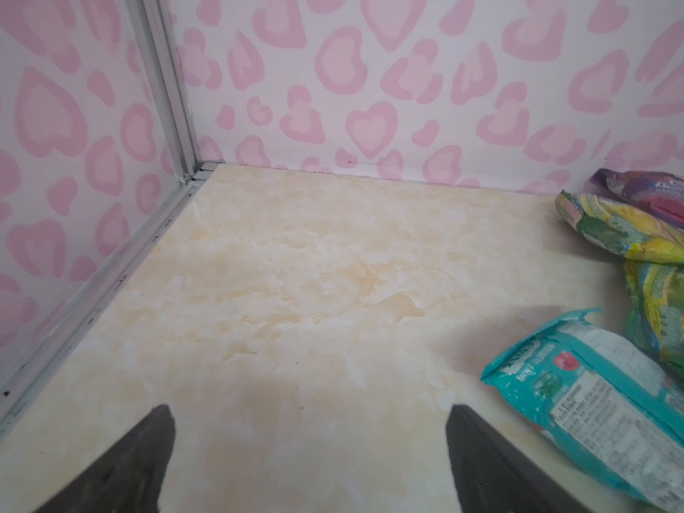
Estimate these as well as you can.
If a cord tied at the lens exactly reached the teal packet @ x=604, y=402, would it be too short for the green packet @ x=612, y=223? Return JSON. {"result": "yes"}
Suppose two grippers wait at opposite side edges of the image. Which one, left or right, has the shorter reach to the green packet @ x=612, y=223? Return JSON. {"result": "right"}
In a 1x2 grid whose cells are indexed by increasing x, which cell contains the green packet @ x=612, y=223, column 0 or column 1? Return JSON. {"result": "column 1"}
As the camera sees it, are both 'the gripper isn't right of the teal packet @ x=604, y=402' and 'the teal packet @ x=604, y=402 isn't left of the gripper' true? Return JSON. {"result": "yes"}
